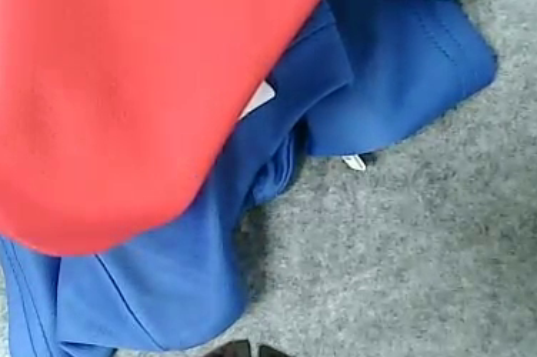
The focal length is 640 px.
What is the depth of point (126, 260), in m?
0.23
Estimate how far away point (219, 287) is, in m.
0.23
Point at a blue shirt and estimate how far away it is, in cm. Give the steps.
Position in the image: (177, 263)
Endpoints: (10, 355), (464, 16)
Size in the image = sqrt((464 - 10)^2 + (355 - 16)^2) = 567 px
Real size: about 21.7 cm
Depth = focal length * real size / size in the image = 640 * 21.7 / 567 = 24.5 cm
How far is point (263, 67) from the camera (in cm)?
14.0
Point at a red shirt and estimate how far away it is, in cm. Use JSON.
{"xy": [76, 50], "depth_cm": 13.0}
